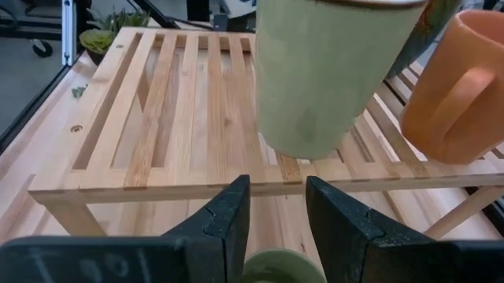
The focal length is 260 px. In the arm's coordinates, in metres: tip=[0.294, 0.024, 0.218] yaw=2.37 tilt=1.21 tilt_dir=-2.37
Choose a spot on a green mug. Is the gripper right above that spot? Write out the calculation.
Green mug: at (277, 266)
Going straight down, the gripper lands at: (263, 257)
Offset right in the image ≈ 0.025 m
Offset up in the image ≈ 0.038 m, ignoring height (the point only appears below the landing spot because of the viewpoint)
Image right, in the arm's axes = (cos(yaw), sin(yaw)) = (cos(2.37), sin(2.37)) = (-0.717, 0.697)
Image up, in the arm's axes = (-sin(yaw), cos(yaw)) = (-0.697, -0.717)
Move = offset right × image right + offset up × image up = 0.025 × (-0.717, 0.697) + 0.038 × (-0.697, -0.717) = (-0.044, -0.010) m
Target = tip + move = (0.294, 0.024) + (-0.044, -0.010) = (0.250, 0.014) m
Distance to move = √((-0.044)² + (-0.010)²) = 0.045 m
Lined up (within 0.02 m)? 0.045 ≥ 0.02, so no
